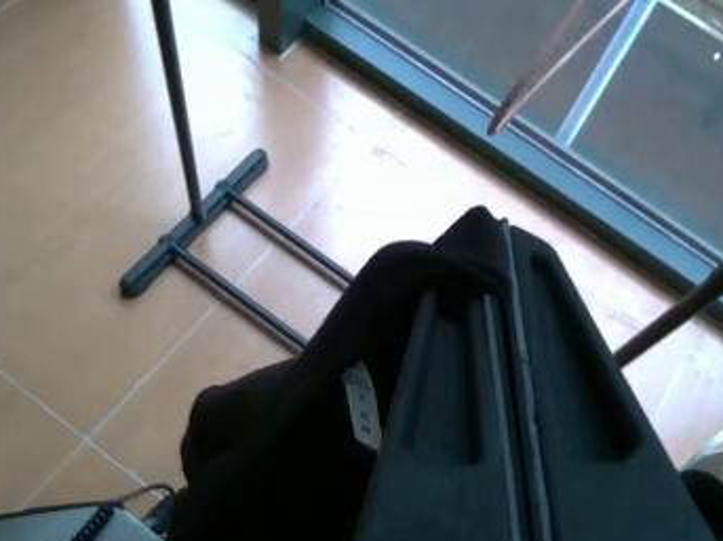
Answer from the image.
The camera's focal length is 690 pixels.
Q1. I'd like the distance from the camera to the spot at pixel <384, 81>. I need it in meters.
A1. The spot at pixel <384, 81> is at a depth of 1.536 m.

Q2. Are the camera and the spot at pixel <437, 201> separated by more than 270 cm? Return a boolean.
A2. false

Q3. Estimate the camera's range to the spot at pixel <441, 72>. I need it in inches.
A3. The spot at pixel <441, 72> sits 60.2 in from the camera.

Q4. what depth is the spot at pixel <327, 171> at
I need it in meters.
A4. Along the camera's viewing axis, the spot at pixel <327, 171> is 1.455 m out.

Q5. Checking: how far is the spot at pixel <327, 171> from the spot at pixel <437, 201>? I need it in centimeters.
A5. In the real scene, the spot at pixel <327, 171> and the spot at pixel <437, 201> are separated by 23.8 cm, point to point.

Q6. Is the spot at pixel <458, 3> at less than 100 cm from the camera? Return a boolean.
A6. false

